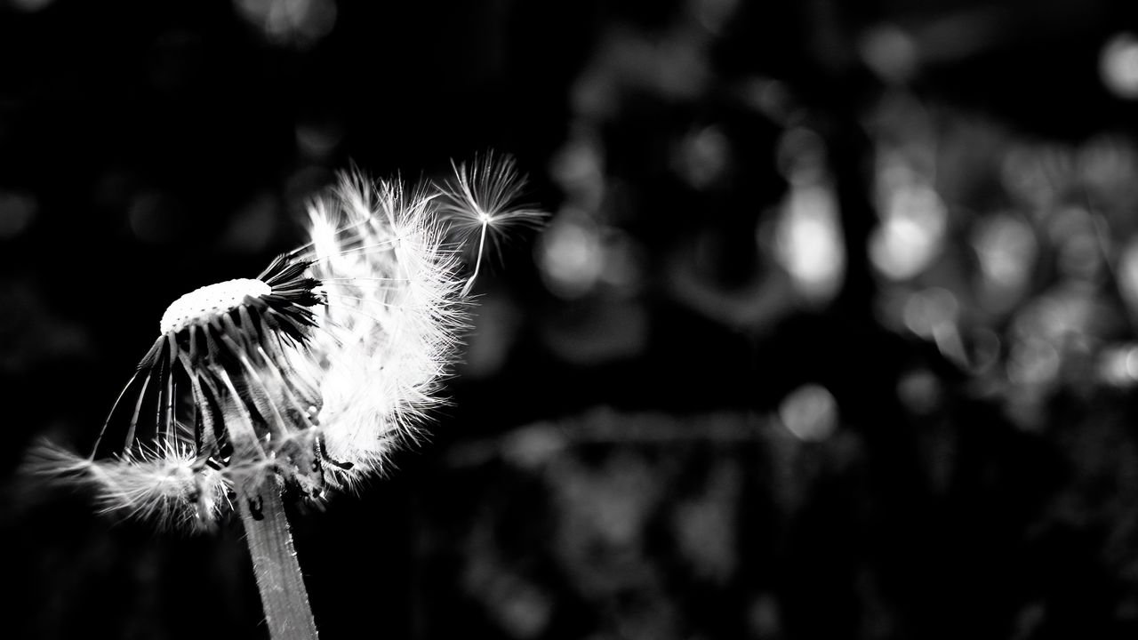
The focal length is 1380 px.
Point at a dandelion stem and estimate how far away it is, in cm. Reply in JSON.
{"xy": [276, 563], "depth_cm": 10.2}
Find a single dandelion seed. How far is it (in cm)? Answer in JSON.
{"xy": [486, 204], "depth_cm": 13.2}
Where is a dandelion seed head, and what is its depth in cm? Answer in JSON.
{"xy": [301, 356], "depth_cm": 11.3}
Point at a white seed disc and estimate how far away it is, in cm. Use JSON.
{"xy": [211, 302], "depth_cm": 10.1}
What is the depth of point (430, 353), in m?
0.12
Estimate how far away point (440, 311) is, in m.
0.12
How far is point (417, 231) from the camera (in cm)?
12.3
